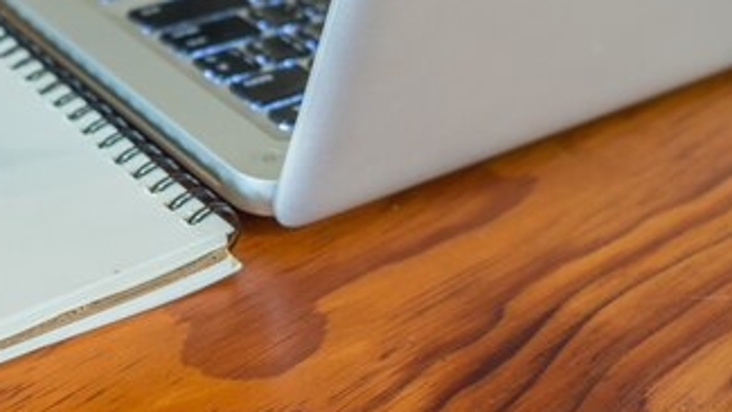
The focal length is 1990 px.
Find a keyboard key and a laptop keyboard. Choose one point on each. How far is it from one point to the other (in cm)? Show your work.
Keyboard key: pixel (185, 10), depth ≈ 53.9 cm
Laptop keyboard: pixel (239, 16), depth ≈ 53.5 cm
Offset across the image ≈ 1.5 cm
Depth offset = 53.9 − 53.5 = 0.4 cm
Distance = √(offset across the image² + depth offset²) = √(1.5² + 0.4²) = 1.6 cm
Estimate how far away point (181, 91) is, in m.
0.49
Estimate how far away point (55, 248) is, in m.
0.44
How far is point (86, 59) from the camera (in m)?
0.52
